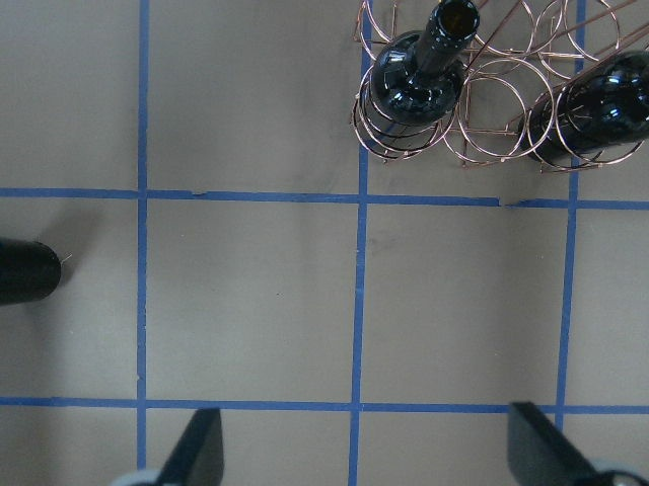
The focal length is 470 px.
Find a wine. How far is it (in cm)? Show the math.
Pixel: (413, 88)
Endpoints: (379, 55), (460, 92)
Apparent span = √((460 − 379)² + (92 − 55)²) = 89 px
Real span ≈ 6.8 cm
Distance from the camera = focal length × real span / apparent span = 470 × 6.8 / 89 = 35.9 cm
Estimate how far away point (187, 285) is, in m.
0.529
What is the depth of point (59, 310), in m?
0.528
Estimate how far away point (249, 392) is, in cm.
54.0
